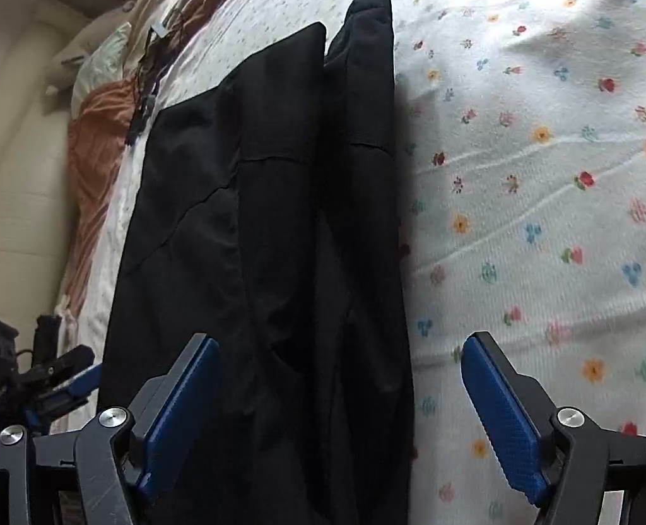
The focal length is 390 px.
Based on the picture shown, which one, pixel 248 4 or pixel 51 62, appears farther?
pixel 51 62

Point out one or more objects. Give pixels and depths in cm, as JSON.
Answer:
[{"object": "bedsheet", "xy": [617, 117], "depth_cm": 9.6}]

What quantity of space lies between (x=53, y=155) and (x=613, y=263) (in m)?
1.529

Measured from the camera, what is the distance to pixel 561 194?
108mm

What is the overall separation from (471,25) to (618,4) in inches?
2.97

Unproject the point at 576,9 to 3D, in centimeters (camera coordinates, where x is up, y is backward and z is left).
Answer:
(10.2, -11.0, -10.4)

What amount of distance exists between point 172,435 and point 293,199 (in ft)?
0.318

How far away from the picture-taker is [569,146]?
107mm

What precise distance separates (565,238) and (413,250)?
6.4 centimetres

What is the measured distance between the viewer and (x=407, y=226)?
0.526 ft

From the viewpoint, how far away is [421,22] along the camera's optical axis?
0.186 m

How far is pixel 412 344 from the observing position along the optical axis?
0.474ft

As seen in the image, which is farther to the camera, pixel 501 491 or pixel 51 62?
pixel 51 62

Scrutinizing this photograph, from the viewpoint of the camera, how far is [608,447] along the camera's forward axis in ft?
0.177

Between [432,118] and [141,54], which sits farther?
[141,54]

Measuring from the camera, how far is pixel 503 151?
0.423ft

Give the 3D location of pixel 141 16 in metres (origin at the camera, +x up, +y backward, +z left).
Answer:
(0.759, -0.957, 0.584)

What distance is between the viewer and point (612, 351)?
0.086 meters
